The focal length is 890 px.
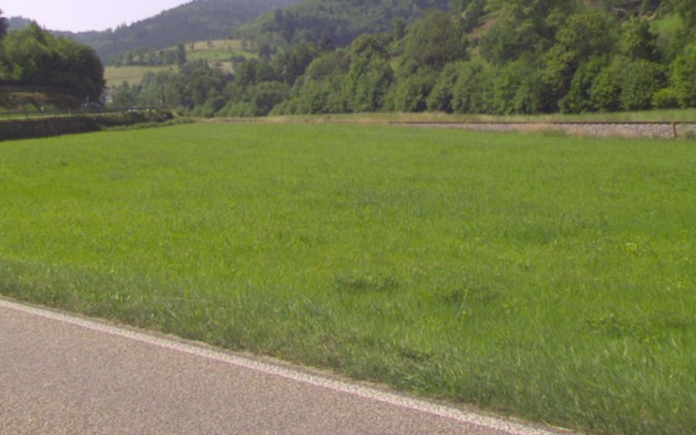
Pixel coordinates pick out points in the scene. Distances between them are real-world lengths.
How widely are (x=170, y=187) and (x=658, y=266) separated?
68.9ft

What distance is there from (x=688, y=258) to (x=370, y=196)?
10932 millimetres

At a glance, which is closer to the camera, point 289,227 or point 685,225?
point 685,225

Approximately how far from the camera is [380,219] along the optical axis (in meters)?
18.1

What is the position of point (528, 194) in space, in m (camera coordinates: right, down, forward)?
(4.49, -0.58, 22.31)

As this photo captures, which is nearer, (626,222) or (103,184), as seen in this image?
(626,222)

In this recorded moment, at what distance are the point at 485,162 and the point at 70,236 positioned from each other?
67.8 ft

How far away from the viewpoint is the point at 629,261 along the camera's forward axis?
41.0 feet

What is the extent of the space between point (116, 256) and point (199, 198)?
39.4 ft

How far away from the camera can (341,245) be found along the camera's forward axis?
49.2 ft

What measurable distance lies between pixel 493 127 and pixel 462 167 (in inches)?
1557

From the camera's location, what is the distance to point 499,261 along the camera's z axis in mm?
13056

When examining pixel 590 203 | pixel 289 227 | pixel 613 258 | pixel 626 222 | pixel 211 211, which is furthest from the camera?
pixel 211 211

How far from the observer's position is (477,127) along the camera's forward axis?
73.8 metres

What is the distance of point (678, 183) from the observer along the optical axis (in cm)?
2362

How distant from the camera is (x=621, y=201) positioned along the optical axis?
797 inches

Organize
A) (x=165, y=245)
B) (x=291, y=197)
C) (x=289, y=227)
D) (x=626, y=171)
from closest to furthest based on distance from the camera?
(x=165, y=245) < (x=289, y=227) < (x=291, y=197) < (x=626, y=171)

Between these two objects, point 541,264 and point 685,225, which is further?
point 685,225

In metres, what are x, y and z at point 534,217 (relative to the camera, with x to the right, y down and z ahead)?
(3.50, -0.02, 17.00)

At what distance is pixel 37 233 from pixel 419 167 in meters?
18.7

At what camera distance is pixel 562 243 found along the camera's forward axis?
14315mm

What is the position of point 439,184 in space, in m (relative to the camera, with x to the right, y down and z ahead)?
(2.68, -0.99, 26.38)

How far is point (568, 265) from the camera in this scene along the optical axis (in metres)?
12.4
